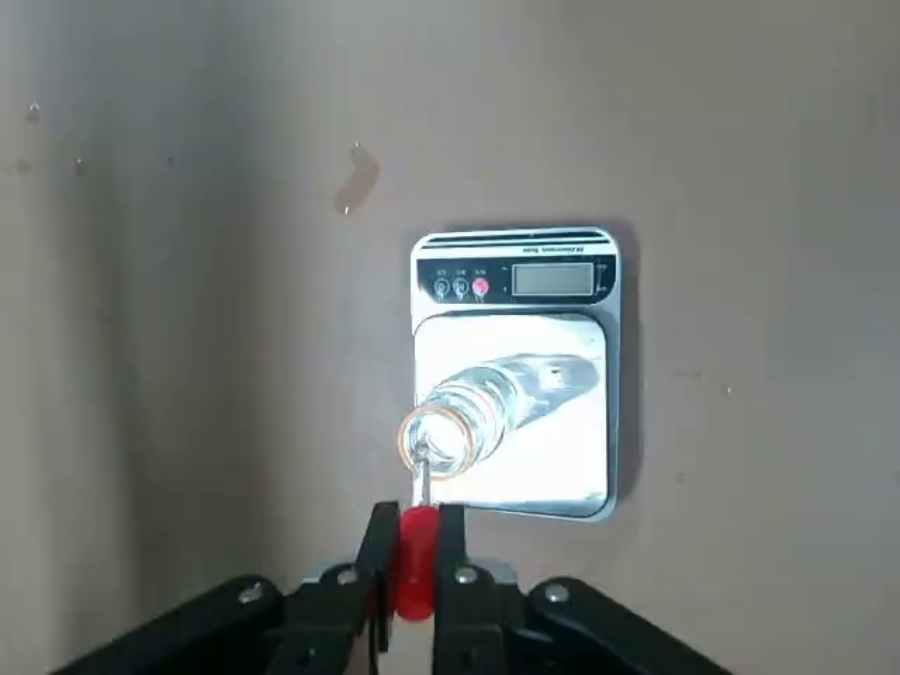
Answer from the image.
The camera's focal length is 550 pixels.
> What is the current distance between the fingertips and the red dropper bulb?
0.9 inches
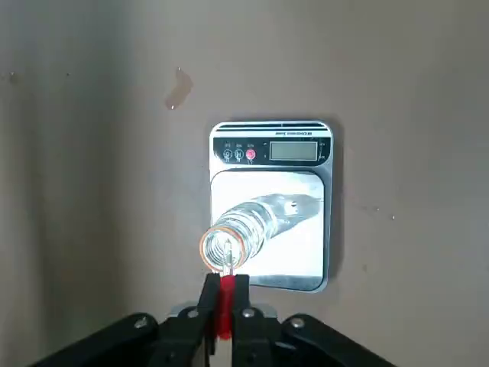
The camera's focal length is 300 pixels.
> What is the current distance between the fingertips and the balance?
8.6 inches
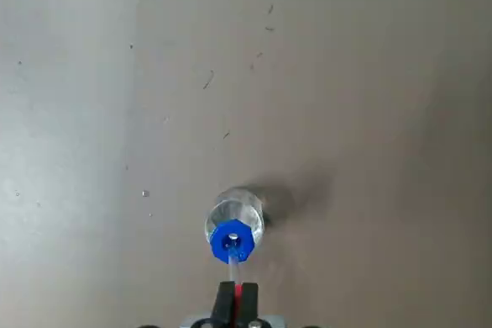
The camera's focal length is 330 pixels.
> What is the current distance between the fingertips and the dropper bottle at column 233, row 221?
4.4 inches
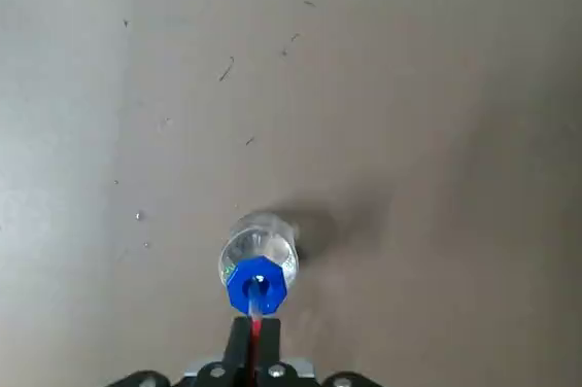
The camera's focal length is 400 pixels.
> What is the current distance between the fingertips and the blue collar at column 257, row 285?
3.3 inches
